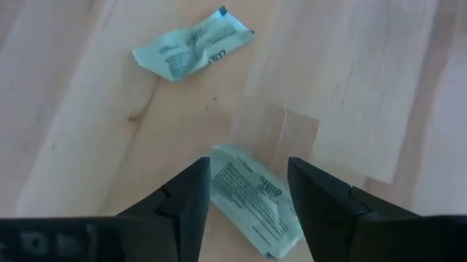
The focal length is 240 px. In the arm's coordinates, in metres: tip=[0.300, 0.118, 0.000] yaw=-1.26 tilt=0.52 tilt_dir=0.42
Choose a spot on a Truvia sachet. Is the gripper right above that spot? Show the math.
Truvia sachet: at (255, 202)
Where the gripper would land: (253, 170)
Error right in the picture: about 0.000 m
Error up in the picture: about -0.016 m
Picture right, in the arm's axes = (cos(yaw), sin(yaw)) = (cos(-1.26), sin(-1.26)) = (0.306, -0.952)
Picture up, in the arm's axes = (-sin(yaw), cos(yaw)) = (0.952, 0.306)
Move = error right * picture right + error up * picture up = 0.000 * (0.306, -0.952) + (-0.016) * (0.952, 0.306) = (-0.015, -0.005) m
Goal = tip + move = (0.300, 0.118) + (-0.015, -0.005) = (0.285, 0.113) m
Distance to move = sqrt((-0.015)^2 + (-0.005)^2) = 0.016 m
Lined up (within 0.02 m)? 0.016 < 0.02, so yes
